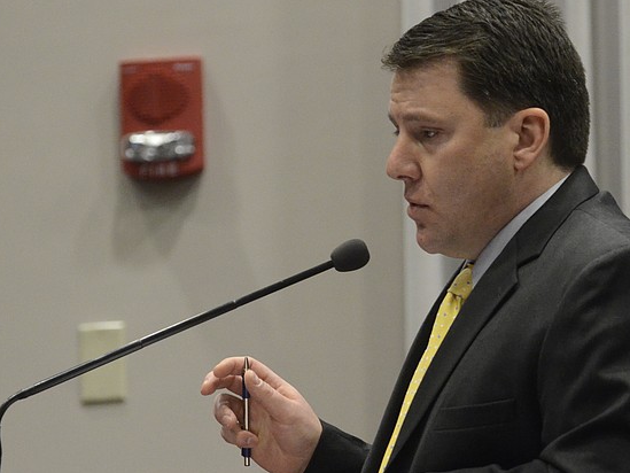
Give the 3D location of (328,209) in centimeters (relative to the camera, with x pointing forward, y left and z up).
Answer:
(697, -4, 7)

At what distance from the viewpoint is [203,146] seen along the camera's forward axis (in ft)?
23.2

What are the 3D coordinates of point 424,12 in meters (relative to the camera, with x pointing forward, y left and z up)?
(6.71, -0.27, 0.55)

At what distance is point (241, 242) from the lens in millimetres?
7036

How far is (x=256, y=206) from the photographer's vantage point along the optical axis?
7040 mm

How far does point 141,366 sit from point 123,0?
3.20 ft

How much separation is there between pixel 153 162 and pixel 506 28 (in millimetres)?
2697

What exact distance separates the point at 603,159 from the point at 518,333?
2646 mm

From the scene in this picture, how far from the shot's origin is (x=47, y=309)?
7.12 meters

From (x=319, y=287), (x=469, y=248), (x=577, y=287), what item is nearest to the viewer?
(x=577, y=287)

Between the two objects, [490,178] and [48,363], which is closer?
[490,178]

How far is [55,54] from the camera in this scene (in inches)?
285

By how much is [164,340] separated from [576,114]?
2.70 metres

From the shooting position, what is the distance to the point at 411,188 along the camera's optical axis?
4.56m

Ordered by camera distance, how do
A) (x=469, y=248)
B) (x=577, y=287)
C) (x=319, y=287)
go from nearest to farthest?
(x=577, y=287), (x=469, y=248), (x=319, y=287)

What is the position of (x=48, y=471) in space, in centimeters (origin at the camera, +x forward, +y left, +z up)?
(701, 68, -60)

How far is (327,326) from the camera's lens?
691 centimetres

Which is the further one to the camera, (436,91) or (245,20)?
(245,20)

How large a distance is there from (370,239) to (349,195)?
0.45 feet

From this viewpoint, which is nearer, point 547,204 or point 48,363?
point 547,204

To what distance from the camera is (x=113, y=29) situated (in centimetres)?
720

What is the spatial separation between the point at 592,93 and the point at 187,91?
111 cm

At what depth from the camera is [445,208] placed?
446 cm
